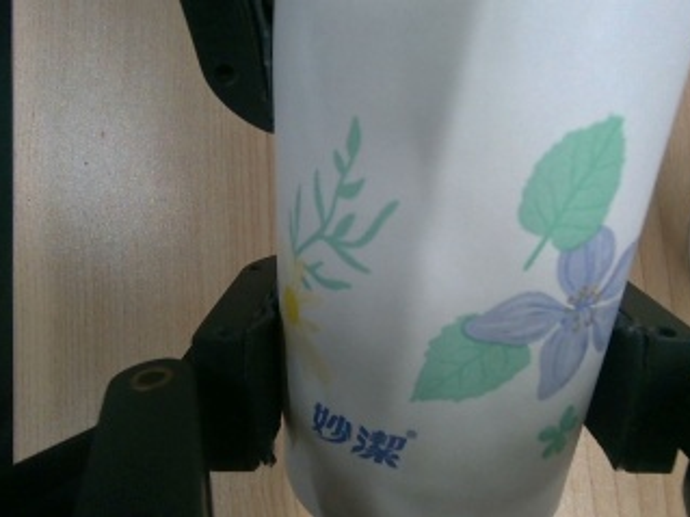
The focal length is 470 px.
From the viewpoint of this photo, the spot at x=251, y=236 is 17 centimetres away.
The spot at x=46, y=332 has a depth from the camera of 16 centimetres.
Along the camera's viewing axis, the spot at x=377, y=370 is 5 centimetres out.
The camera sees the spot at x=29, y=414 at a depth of 16 centimetres.
